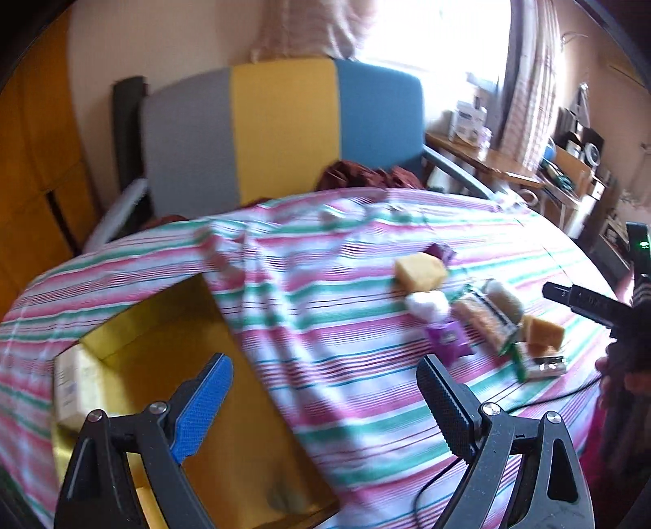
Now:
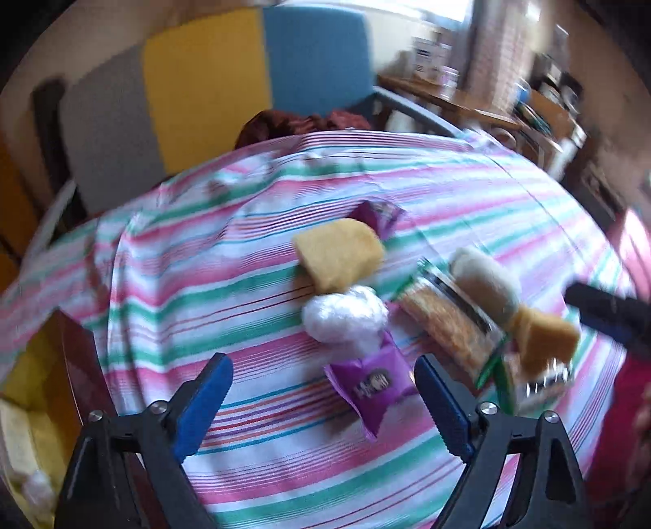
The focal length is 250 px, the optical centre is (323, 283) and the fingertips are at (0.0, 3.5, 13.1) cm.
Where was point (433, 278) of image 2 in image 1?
[474, 293]
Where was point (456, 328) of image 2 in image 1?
[488, 321]
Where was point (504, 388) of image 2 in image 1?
[517, 359]
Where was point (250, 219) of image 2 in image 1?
[356, 245]
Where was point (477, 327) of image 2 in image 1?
[500, 321]
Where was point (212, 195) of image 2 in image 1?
[325, 223]
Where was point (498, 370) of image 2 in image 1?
[513, 348]
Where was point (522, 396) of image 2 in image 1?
[530, 365]
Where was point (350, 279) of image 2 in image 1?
[430, 287]
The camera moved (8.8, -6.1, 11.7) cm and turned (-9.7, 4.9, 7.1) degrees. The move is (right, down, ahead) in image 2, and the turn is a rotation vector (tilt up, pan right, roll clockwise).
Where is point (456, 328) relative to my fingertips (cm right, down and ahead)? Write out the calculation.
Same point in image 1: (488, 321)
Lens distortion: noticeable, but triangulation still works here
Corrected for the turn = (488, 321) rotated by (9.7, -4.9, -7.1) degrees = (459, 259)
Shift in y = 259 - 328 = -69 px
Pixels from centre = 259 - 283 = -24 px
Depth = (focal length * move down - pixels from centre * move ahead) / shift = (250 * (-6.1) - (-24) * 11.7) / (-69) = (-1525 - (-280.8)) / (-69) = -1244.2 / (-69) = 18.0 cm
Right of the camera ≈ 10.8 cm
Down from the camera ≈ 3.7 cm
From the fingertips = (right, down, depth) - fingertips = (10.8, 3.7, 18.0) - (0.0, 3.5, 13.1) = (10.8, 0.2, 4.9) cm
Between the fingers? no
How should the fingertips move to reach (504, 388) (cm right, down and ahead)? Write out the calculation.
Same point in image 1: (517, 359)
Lens distortion: too large to triangulate
Depth by eye ≈ 15.4 cm
Right of the camera ≈ 15.0 cm
Down from the camera ≈ 8.7 cm
From the fingertips = (right, down, depth) - fingertips = (15.0, 8.7, 15.4) - (0.0, 3.5, 13.1) = (15.0, 5.2, 2.3) cm
Between the fingers? no
